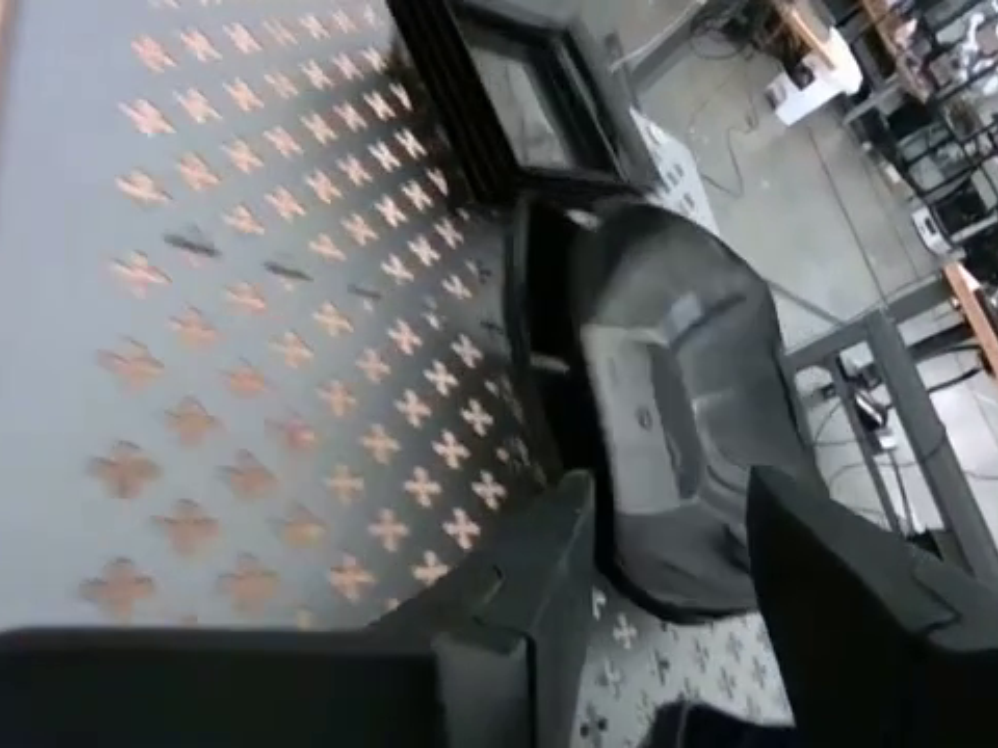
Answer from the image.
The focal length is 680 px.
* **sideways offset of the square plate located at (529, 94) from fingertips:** left by 3.0 centimeters
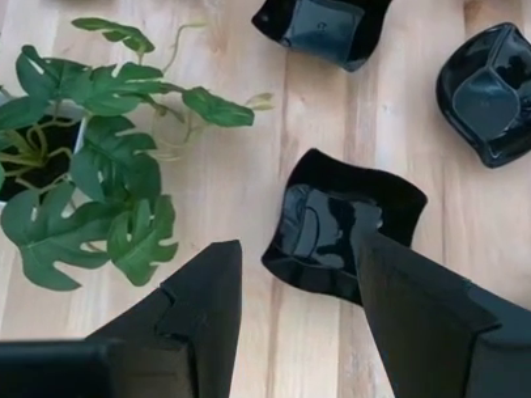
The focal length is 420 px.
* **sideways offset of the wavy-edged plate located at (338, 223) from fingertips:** right by 4.7 centimeters
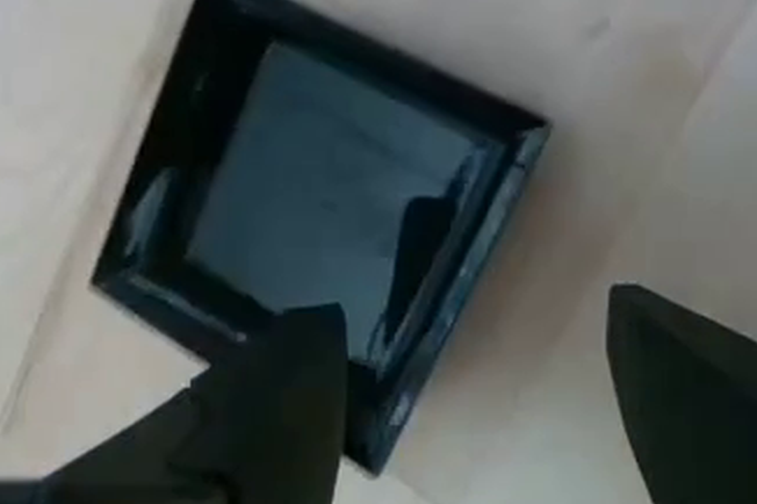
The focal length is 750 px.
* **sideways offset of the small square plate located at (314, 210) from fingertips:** left by 2.5 centimeters
